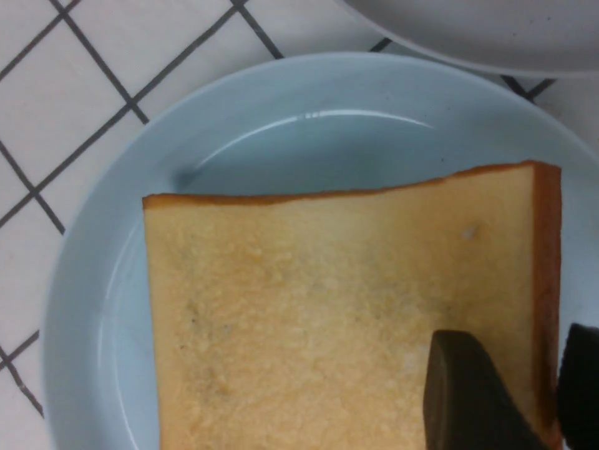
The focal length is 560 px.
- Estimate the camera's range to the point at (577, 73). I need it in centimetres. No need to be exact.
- Around 16cm.
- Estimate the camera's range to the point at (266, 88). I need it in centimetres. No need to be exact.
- It's roughly 18cm from the lens.
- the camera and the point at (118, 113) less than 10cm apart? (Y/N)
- N
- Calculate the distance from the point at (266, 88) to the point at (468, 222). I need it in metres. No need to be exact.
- Somewhere around 0.08m.
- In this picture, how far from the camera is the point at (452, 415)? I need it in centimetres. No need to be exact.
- Roughly 9cm from the viewpoint.
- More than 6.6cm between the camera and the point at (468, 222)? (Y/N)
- Y
